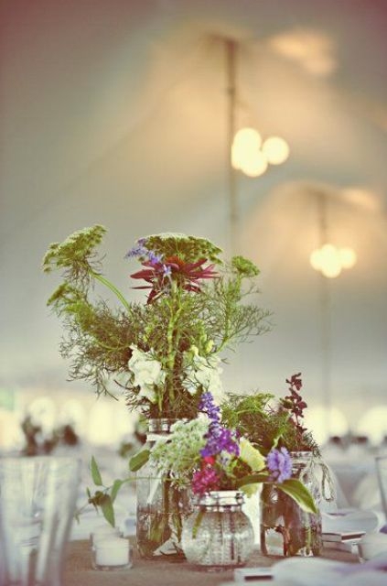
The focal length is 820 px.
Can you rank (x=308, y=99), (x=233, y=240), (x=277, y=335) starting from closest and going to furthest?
(x=308, y=99), (x=233, y=240), (x=277, y=335)

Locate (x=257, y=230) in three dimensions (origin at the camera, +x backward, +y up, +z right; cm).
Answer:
(-855, 66, 67)

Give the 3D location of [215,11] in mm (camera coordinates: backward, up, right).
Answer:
(-5145, 1773, 138)

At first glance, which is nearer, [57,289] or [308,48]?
[57,289]

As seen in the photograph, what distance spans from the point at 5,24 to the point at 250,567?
401 cm

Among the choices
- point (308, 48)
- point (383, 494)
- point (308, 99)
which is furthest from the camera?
point (308, 99)

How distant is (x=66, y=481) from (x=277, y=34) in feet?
15.9

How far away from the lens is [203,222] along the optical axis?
7.30 metres

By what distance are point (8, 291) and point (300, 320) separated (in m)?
3.57

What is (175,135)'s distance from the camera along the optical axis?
6633 mm

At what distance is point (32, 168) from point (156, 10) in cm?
148

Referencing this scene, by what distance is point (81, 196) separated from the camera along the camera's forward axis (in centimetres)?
655

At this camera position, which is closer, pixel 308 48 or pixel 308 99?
pixel 308 48

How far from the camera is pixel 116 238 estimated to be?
671cm

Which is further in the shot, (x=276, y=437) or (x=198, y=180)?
(x=198, y=180)

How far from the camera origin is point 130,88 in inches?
221

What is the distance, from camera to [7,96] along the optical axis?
203 inches

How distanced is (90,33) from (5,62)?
0.53 metres

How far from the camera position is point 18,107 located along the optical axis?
5172mm

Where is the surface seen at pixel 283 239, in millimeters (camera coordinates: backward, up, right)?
(-9008, 591, 989)

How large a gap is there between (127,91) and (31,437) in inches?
94.7

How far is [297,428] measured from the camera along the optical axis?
48.8 inches

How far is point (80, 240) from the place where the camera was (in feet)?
4.32
